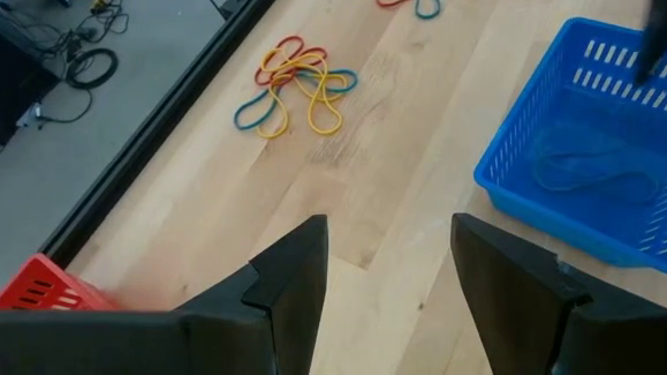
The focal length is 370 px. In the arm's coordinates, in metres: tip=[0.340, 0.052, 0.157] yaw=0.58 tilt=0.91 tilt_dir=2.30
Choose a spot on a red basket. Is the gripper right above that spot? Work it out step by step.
Red basket: pixel (44, 289)
Spot straight below the gripper: (415, 326)
Offset right in the image ≈ -0.281 m
Offset up in the image ≈ 0.030 m
Image right, in the arm's axes = (cos(yaw), sin(yaw)) = (cos(0.58), sin(0.58)) = (0.836, 0.548)
Image up, in the arm's axes = (-sin(yaw), cos(yaw)) = (-0.548, 0.836)
Move = offset right × image right + offset up × image up = -0.281 × (0.836, 0.548) + 0.030 × (-0.548, 0.836) = (-0.251, -0.129) m
New position = tip + move = (0.340, 0.052) + (-0.251, -0.129) = (0.089, -0.077) m
Length of the move = √((-0.251)² + (-0.129)²) = 0.282 m
Lined up (within 0.02 m)? 0.282 ≥ 0.02, so no
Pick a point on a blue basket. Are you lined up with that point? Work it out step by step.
Blue basket: pixel (582, 109)
Spot straight below the gripper: (415, 326)
Offset right in the image ≈ 0.143 m
Offset up in the image ≈ 0.151 m
Image right, in the arm's axes = (cos(yaw), sin(yaw)) = (cos(0.58), sin(0.58)) = (0.836, 0.548)
Image up, in the arm's axes = (-sin(yaw), cos(yaw)) = (-0.548, 0.836)
Move = offset right × image right + offset up × image up = 0.143 × (0.836, 0.548) + 0.151 × (-0.548, 0.836) = (0.037, 0.205) m
New position = tip + move = (0.340, 0.052) + (0.037, 0.205) = (0.377, 0.257) m
Length of the move = √(0.037² + 0.205²) = 0.208 m
Lined up (within 0.02 m)? 0.208 ≥ 0.02, so no
